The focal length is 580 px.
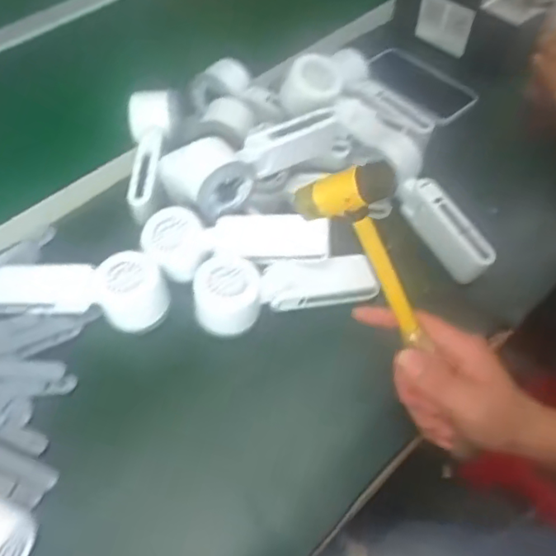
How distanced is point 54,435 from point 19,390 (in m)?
0.05

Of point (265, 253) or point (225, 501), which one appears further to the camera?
point (265, 253)

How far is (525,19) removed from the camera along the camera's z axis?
0.71 meters

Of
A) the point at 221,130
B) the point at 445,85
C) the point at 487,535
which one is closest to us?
the point at 487,535

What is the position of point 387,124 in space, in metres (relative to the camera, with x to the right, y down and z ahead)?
(0.120, -0.170, 0.634)

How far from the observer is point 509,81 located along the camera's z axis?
0.72m

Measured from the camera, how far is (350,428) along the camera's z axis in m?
0.50

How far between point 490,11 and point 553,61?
116mm

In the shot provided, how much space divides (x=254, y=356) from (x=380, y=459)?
5.48 inches

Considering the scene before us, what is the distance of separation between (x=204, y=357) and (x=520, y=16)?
1.888 ft

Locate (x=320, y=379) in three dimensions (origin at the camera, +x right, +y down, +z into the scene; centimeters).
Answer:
(3.8, 9.1, 51.4)

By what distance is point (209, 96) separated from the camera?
2.196 feet

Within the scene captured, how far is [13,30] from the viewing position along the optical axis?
89.1cm

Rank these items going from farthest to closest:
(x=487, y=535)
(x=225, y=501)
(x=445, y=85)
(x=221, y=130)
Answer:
1. (x=445, y=85)
2. (x=221, y=130)
3. (x=487, y=535)
4. (x=225, y=501)

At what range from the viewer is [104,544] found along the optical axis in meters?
0.43

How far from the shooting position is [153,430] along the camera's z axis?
48.6 centimetres

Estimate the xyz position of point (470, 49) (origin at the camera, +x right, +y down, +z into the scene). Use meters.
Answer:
(0.243, -0.288, 0.725)

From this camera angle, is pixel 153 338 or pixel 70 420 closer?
pixel 70 420

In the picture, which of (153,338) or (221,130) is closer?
(153,338)

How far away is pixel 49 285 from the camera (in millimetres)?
520

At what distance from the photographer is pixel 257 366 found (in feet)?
1.70

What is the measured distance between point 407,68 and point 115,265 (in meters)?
0.47

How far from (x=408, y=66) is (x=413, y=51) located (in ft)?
0.13
